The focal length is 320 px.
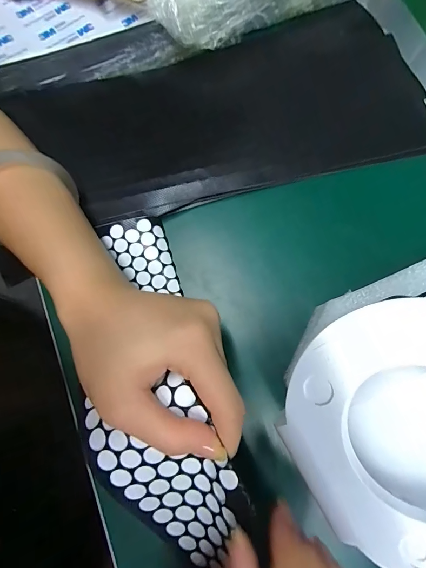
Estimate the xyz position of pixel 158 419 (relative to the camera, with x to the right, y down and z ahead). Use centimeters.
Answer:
(-2.1, 5.8, 14.3)

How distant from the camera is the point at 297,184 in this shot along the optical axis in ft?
0.810

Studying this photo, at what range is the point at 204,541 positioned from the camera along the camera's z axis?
16.7 centimetres

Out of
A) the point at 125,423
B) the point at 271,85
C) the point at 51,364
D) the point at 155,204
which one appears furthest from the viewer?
the point at 51,364

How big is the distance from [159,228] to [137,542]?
204 millimetres

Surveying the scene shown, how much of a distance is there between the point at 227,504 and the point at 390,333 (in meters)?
0.113

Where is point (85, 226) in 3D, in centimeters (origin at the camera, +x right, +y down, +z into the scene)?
(-7.6, -3.6, 20.8)

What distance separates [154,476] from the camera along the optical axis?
0.161 metres

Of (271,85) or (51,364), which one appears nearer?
(271,85)

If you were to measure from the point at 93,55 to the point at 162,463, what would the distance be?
11.54 inches

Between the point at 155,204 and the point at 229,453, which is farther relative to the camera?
the point at 155,204

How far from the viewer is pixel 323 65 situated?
0.304 metres

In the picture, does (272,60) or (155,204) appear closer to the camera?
(155,204)

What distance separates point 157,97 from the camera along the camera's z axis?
299mm

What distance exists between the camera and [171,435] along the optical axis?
0.466 ft

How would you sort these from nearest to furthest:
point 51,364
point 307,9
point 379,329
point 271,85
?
1. point 379,329
2. point 307,9
3. point 271,85
4. point 51,364

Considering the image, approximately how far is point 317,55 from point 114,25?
18.3 cm

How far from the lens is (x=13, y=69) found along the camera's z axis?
0.823 ft

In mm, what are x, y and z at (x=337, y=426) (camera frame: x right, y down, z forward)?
(43, 48, 103)

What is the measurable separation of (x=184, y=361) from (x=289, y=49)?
0.986 ft

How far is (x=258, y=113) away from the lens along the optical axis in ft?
1.126

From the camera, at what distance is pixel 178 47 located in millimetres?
267
